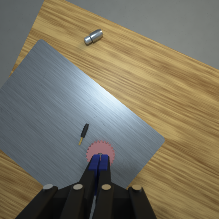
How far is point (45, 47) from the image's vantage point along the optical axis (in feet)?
0.92

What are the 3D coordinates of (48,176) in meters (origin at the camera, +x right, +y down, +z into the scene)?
(-0.127, 0.139, 0.280)

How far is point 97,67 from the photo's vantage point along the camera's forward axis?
10.96 inches

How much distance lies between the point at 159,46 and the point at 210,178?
28.4 cm

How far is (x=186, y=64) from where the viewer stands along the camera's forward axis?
10.66 inches

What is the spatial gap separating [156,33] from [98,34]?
2.839 ft

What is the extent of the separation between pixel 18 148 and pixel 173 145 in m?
0.32

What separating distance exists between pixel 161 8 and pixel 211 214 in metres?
1.15

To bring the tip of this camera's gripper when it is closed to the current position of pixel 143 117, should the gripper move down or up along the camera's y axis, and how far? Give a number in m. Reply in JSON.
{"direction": "up", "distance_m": 0.033}

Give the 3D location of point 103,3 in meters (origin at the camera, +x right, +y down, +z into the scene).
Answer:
(-0.046, -0.758, 0.965)

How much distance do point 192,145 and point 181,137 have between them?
2.6cm

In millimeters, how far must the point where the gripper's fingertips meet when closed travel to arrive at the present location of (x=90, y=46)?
243

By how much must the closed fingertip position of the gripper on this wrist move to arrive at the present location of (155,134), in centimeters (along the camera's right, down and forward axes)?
(10.0, 0.1, 15.2)

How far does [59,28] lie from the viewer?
0.28m

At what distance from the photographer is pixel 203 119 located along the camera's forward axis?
26.9 centimetres

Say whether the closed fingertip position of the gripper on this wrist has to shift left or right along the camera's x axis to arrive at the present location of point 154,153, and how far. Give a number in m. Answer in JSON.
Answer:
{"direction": "right", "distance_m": 0.098}

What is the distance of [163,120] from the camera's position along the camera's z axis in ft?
0.89

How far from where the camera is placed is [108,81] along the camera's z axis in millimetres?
277

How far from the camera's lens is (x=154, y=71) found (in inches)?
10.77

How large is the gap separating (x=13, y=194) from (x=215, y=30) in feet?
4.43

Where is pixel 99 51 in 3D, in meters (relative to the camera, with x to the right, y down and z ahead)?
(-0.020, -0.120, 0.278)

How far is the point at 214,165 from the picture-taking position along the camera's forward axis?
268 mm
